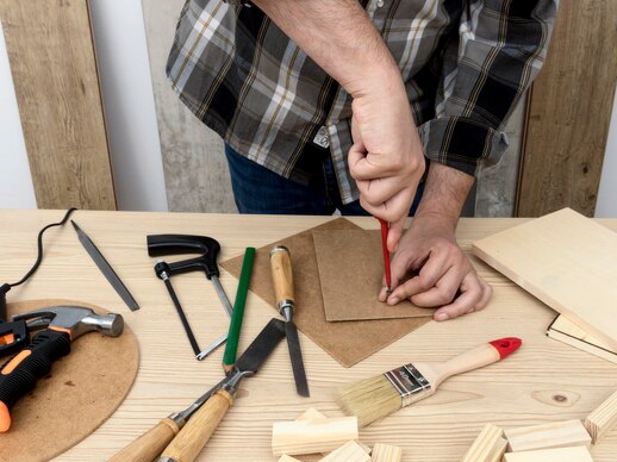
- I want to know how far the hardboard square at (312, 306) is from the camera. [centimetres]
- around 101 cm
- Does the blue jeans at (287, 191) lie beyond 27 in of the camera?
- yes
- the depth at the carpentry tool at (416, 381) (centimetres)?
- around 89 cm
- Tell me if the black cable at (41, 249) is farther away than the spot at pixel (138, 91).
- no
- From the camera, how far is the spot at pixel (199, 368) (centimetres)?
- around 91 cm
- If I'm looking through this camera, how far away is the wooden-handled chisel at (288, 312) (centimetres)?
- around 98 cm
